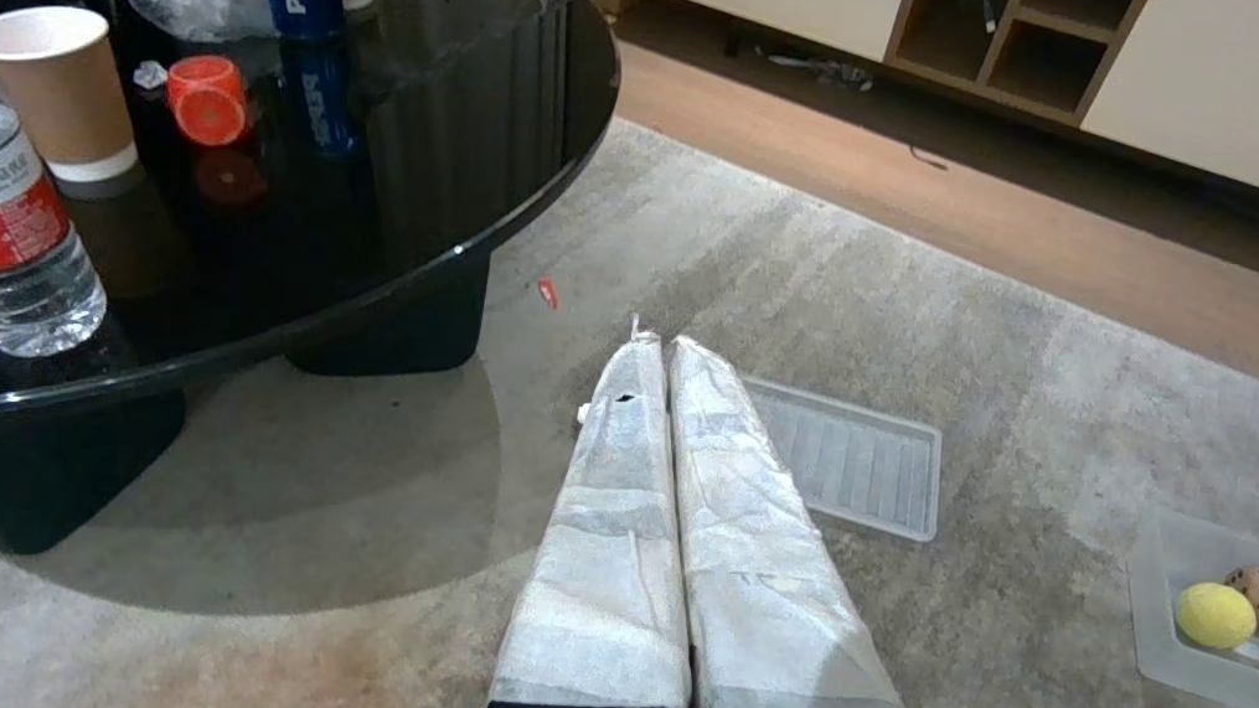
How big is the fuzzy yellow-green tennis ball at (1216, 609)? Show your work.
Physical size ≈ 6.5 cm
Edges: (1216, 583), (1216, 647)
Apparent size = 647 − 583 = 64 px
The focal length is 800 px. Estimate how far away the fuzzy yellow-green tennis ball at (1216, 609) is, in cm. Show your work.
Depth = focal length × physical size ÷ apparent size = 800 × 6.5 ÷ 64 = 81.2 cm
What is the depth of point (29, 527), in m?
0.804
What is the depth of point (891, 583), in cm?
87.5
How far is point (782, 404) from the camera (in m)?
1.048
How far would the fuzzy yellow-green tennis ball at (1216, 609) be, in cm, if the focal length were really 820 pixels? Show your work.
Depth = focal length × physical size ÷ apparent size = 820 × 6.5 ÷ 64 = 83.3 cm
